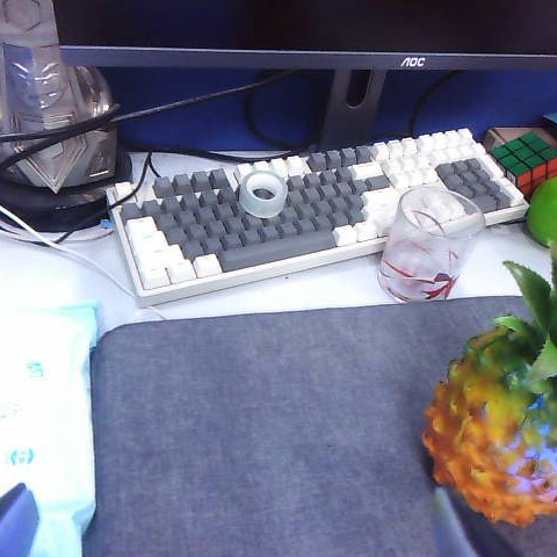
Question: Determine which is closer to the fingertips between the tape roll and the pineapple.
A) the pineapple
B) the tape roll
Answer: A)

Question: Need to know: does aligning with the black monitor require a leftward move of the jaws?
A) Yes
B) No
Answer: B)

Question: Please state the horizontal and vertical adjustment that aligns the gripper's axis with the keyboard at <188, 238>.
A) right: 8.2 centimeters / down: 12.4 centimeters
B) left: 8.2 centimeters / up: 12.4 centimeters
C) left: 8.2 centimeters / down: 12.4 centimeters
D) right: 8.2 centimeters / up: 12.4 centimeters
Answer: C)

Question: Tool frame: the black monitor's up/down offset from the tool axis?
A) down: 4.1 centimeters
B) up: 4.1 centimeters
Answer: B)

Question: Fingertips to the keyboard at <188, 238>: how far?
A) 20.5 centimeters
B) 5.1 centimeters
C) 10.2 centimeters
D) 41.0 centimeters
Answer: D)

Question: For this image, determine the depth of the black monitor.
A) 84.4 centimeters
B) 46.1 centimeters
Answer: B)

